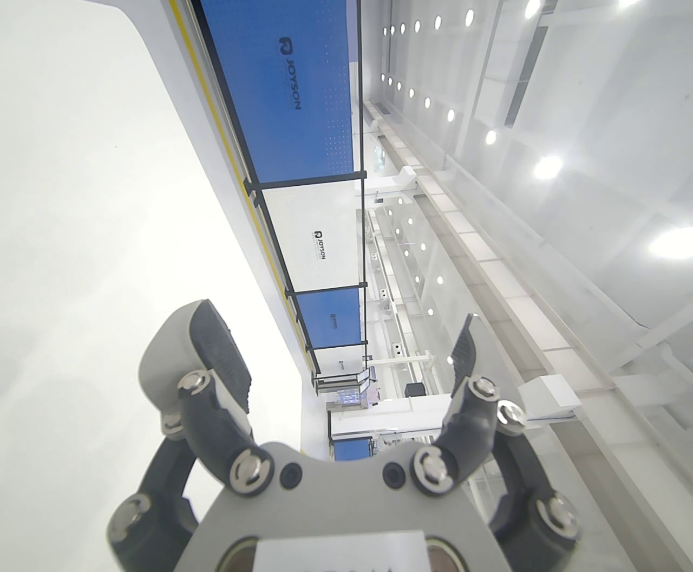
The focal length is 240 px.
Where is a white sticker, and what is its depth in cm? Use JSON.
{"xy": [379, 551], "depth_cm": 4.4}
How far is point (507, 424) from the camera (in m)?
0.076
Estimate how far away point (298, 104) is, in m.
1.828
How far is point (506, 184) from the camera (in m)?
3.374
